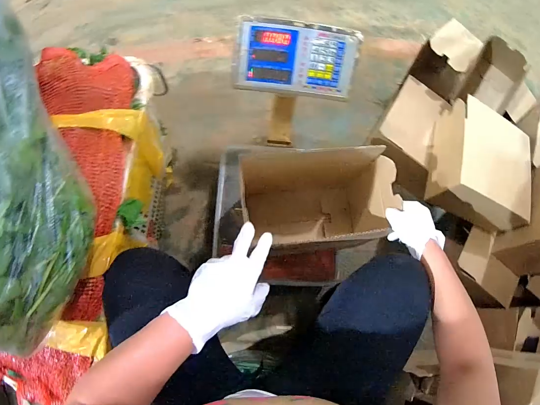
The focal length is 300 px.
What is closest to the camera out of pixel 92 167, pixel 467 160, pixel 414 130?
pixel 92 167

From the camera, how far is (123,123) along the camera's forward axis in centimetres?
43.2

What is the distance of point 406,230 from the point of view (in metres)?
0.434

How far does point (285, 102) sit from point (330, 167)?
0.228m

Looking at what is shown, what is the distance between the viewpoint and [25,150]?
24.0cm

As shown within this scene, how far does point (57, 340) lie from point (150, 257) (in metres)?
0.239

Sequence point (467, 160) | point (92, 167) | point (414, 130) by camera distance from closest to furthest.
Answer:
1. point (92, 167)
2. point (467, 160)
3. point (414, 130)

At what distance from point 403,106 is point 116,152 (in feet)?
2.272

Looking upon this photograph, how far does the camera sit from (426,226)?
1.383 feet

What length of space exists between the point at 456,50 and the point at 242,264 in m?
0.807

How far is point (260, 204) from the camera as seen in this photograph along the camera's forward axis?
2.260 feet

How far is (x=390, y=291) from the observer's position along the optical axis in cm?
45.7

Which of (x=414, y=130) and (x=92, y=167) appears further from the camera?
(x=414, y=130)

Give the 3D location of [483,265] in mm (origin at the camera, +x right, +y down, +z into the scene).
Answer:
(558, 177, 638)

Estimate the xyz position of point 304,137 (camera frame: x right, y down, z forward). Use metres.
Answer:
(0.096, -0.180, 0.821)

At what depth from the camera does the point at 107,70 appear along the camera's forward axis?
41.5 centimetres

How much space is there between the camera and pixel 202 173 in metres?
0.802

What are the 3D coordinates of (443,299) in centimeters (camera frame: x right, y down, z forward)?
(23.2, 13.4, 34.3)

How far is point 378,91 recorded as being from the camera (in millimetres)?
882

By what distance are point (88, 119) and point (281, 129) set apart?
485 millimetres

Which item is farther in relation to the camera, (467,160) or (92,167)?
(467,160)

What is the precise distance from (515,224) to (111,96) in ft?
2.888
